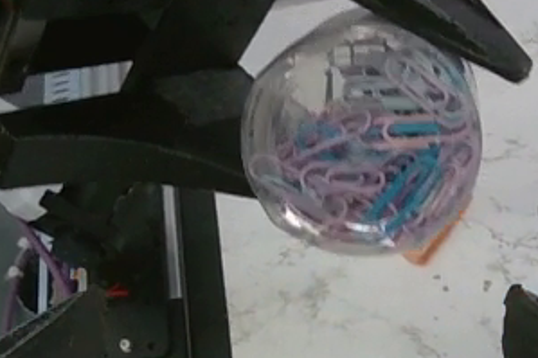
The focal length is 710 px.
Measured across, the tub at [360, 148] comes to six centimetres.
